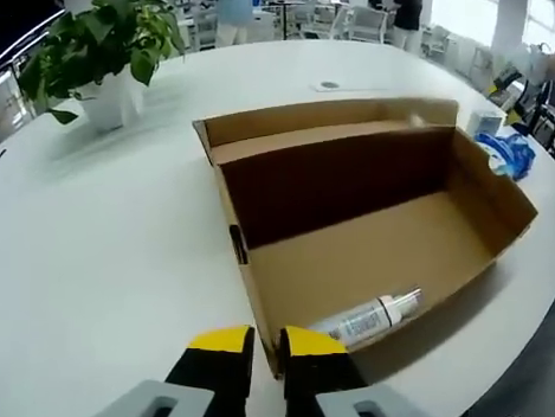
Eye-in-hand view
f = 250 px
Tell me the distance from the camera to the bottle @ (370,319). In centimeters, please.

16.4 centimetres

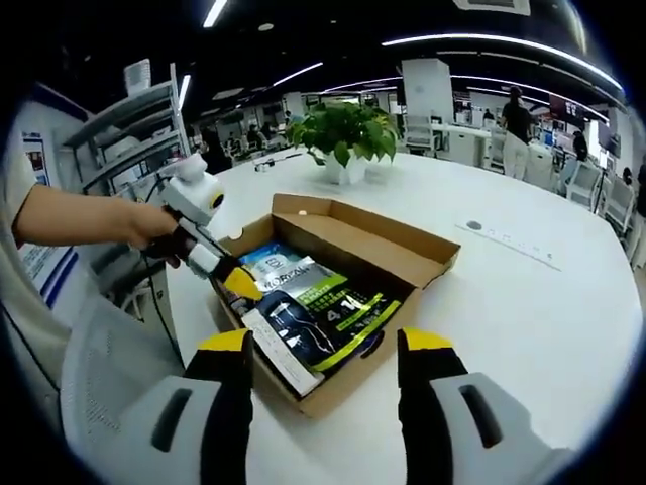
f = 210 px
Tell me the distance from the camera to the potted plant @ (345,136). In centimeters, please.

58.7 centimetres

